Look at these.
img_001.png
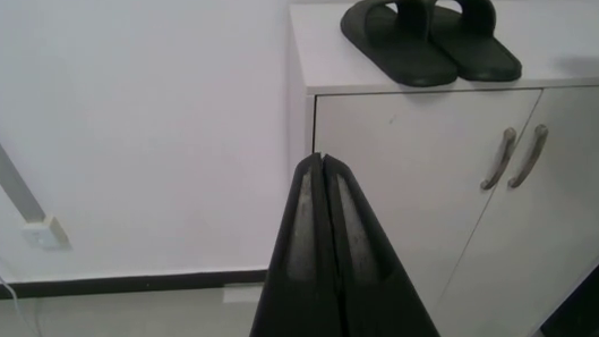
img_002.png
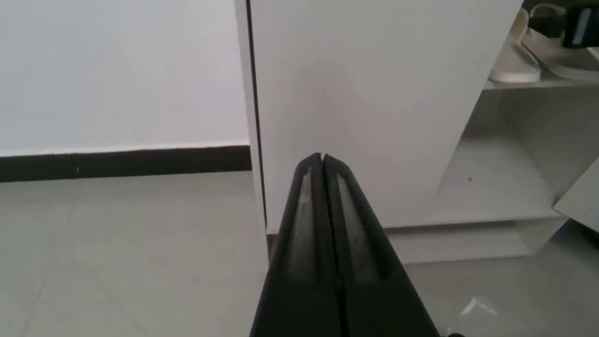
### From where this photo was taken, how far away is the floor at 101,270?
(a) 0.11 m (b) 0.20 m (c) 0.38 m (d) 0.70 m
d

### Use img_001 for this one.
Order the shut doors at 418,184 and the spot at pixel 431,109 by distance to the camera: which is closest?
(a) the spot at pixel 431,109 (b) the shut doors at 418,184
a

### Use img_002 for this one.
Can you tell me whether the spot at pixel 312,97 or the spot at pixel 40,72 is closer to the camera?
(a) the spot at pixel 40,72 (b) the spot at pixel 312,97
b

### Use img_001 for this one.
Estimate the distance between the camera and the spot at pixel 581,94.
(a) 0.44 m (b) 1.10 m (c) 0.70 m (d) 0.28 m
a

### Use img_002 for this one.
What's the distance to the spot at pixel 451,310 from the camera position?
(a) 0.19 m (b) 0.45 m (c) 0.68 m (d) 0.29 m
c

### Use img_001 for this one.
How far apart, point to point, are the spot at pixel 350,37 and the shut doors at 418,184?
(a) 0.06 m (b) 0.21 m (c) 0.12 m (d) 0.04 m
b

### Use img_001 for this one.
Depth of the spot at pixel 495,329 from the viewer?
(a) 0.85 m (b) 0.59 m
a

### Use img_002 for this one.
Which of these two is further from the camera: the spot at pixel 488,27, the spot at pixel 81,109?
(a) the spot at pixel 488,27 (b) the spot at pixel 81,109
b

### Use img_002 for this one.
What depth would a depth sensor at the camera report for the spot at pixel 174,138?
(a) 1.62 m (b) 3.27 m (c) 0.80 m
c

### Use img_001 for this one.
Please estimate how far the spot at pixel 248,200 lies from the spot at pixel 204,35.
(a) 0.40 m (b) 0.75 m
a

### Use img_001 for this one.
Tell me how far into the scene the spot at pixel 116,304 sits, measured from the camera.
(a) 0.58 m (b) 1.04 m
b

